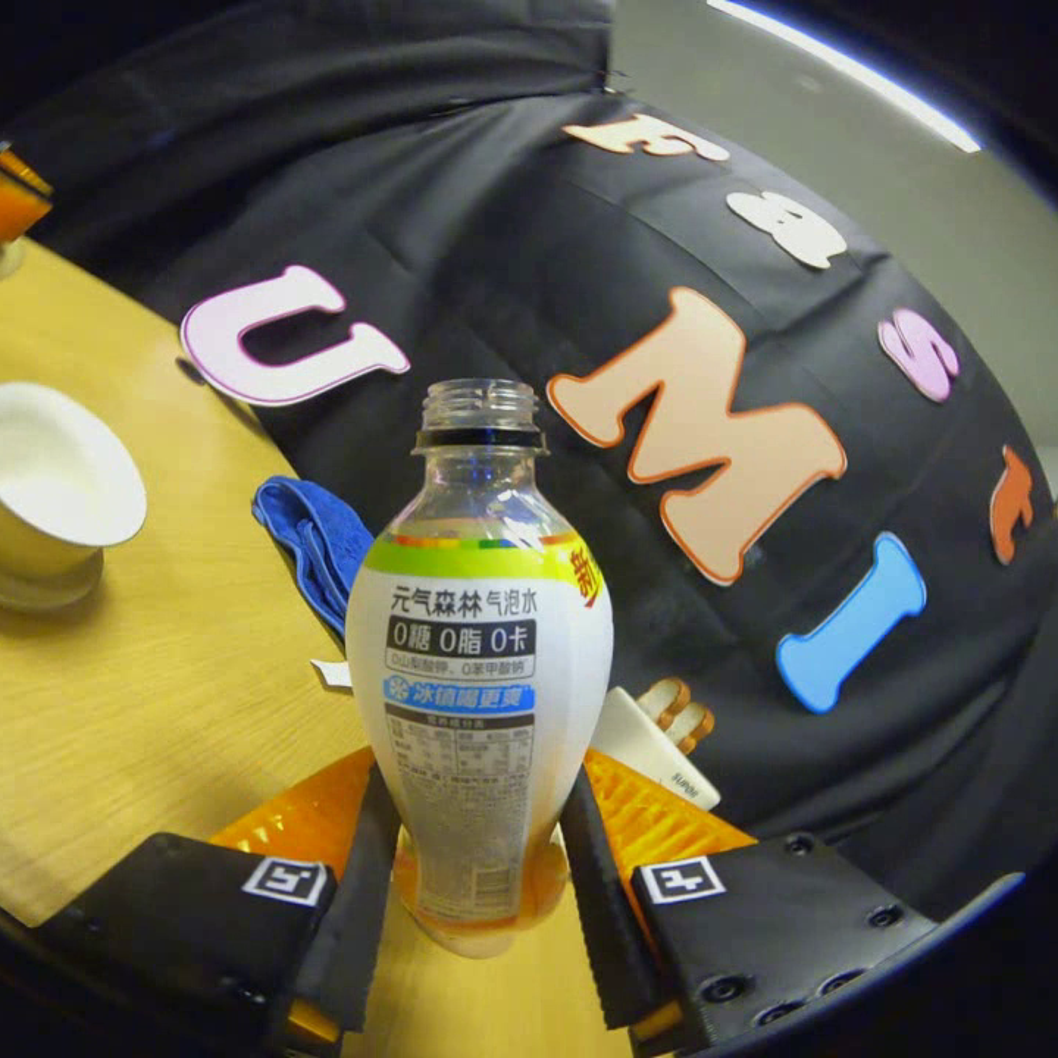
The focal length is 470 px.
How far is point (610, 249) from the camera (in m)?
0.621
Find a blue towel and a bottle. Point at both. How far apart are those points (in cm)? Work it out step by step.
Blue towel: at (304, 516), depth: about 43.6 cm
Bottle: at (481, 634), depth: about 8.0 cm
Offset across the image: about 18.1 cm
Depth offset = 43.6 - 8.0 = 35.6 cm
Total distance = sqrt(offset across the image^2 + depth offset^2) = sqrt(18.1^2 + 35.6^2) = 39.9 cm
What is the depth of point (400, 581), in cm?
8.5
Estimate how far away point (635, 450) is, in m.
0.601
